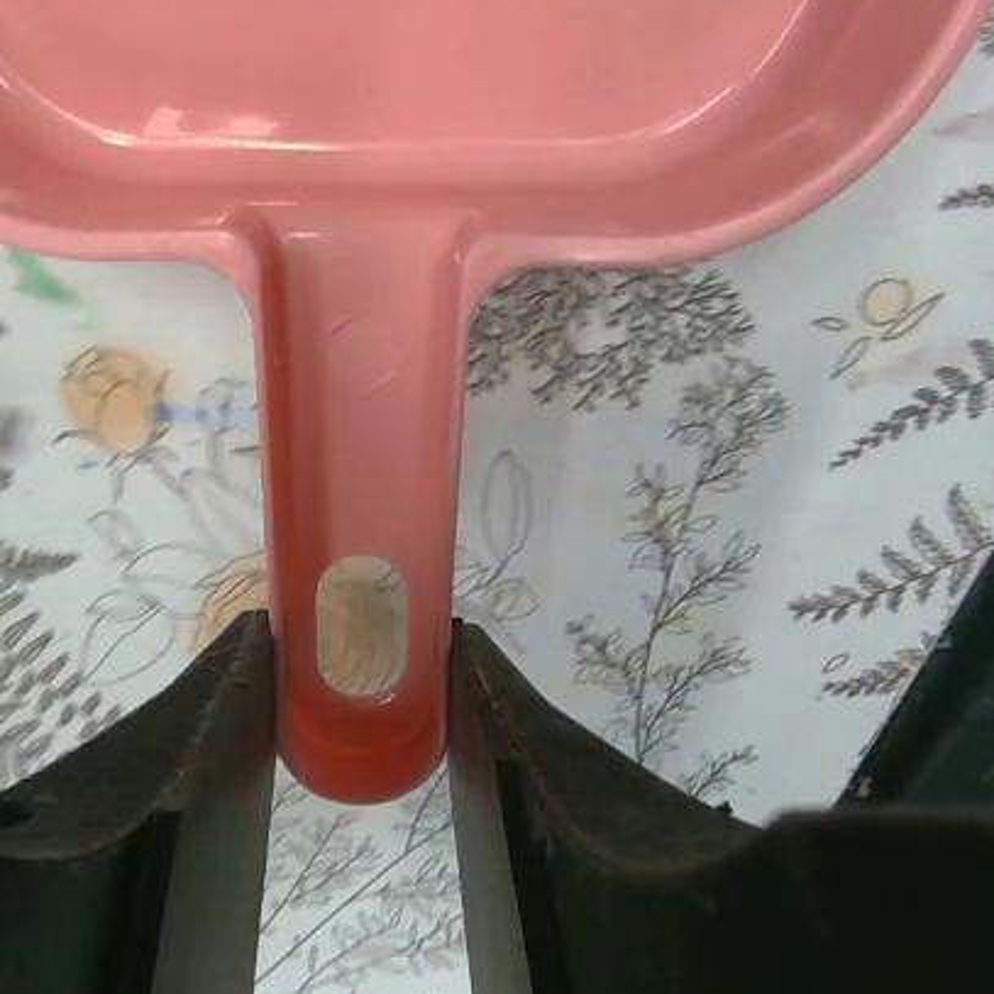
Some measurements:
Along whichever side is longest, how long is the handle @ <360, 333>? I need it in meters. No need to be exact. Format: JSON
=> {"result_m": 0.09}
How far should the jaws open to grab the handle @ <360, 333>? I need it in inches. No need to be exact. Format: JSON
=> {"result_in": 1}
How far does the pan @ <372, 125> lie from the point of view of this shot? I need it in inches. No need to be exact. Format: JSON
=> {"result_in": 6}
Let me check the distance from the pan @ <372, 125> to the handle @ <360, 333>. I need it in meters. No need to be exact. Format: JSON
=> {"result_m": 0.04}
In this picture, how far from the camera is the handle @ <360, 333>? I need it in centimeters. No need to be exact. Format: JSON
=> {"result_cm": 13}
